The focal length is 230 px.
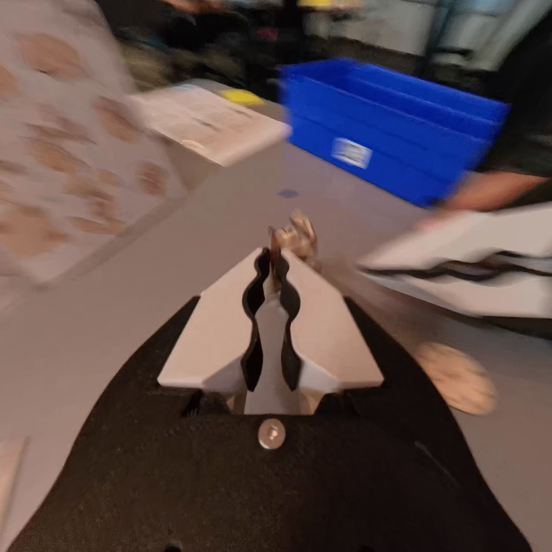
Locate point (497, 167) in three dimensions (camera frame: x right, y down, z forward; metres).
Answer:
(1.720, -0.844, 1.801)

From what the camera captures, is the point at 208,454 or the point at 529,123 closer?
the point at 208,454

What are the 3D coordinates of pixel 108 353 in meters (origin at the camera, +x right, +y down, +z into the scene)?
(-0.134, 0.062, 0.185)

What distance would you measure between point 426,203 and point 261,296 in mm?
344

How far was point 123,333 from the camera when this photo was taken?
196mm

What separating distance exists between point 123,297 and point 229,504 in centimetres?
22.1

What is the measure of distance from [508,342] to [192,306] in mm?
294

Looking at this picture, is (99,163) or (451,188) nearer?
(99,163)

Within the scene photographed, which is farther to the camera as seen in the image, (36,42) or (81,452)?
(36,42)

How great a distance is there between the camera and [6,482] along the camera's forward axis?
5.40 inches

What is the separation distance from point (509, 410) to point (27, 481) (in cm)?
33.9

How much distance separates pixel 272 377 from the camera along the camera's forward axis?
18.5cm

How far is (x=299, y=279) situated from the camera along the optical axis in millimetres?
106

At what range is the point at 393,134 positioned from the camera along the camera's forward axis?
0.313 m

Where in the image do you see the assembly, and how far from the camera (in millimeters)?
(294, 239), 144 millimeters

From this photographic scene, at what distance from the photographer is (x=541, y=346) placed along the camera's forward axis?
0.735ft

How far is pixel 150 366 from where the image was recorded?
0.068 meters

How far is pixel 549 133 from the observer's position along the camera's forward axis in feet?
8.309
